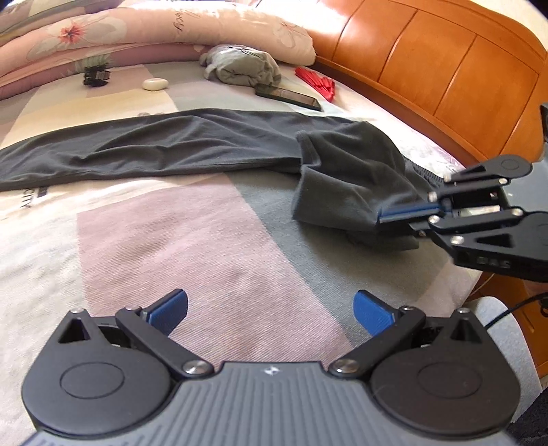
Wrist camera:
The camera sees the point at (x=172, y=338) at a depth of 15 centimeters.
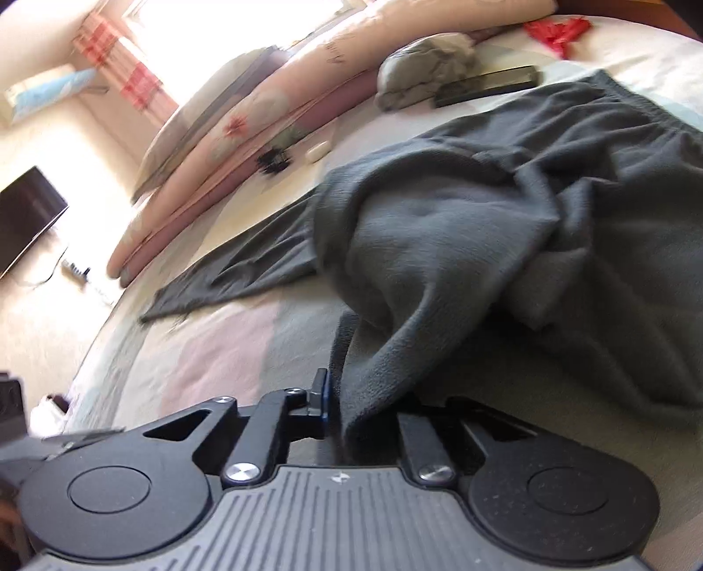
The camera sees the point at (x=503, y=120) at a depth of 25 centimeters.
